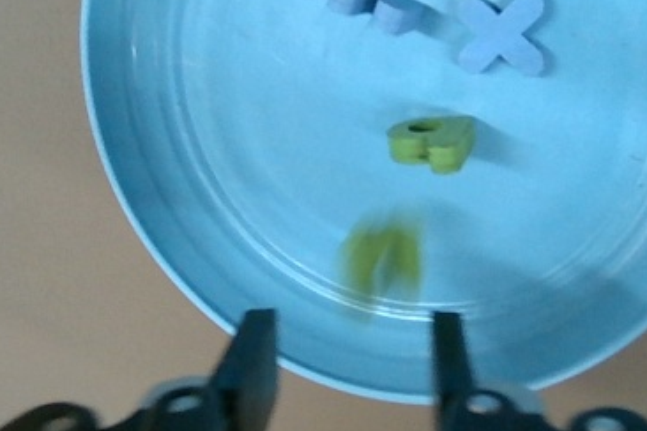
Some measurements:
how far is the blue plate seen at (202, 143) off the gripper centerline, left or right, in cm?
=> 5.5 left
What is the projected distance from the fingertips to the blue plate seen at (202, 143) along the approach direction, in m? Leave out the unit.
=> 0.074
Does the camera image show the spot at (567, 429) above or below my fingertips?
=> below
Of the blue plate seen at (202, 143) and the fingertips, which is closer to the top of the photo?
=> the blue plate seen at (202, 143)
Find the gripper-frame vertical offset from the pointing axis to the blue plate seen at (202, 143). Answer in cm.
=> 4.6 up
